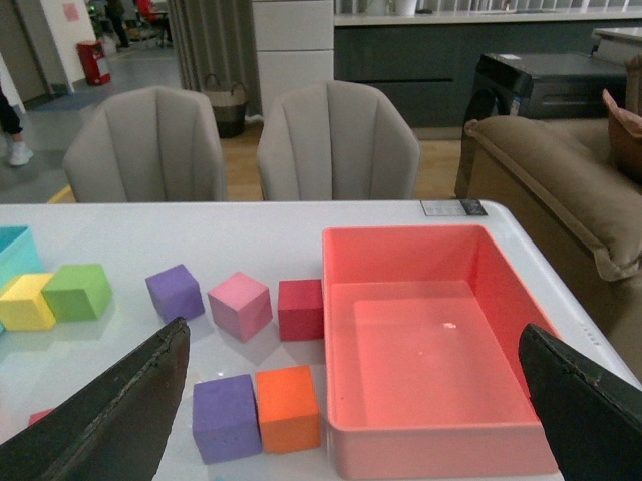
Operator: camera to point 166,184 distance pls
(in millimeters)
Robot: 1275
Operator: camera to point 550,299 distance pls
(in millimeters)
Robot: 630
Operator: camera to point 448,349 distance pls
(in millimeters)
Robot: 538
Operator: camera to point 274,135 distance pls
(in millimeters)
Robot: 1044
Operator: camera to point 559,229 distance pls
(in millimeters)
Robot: 1133
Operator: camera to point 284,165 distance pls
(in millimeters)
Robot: 1084
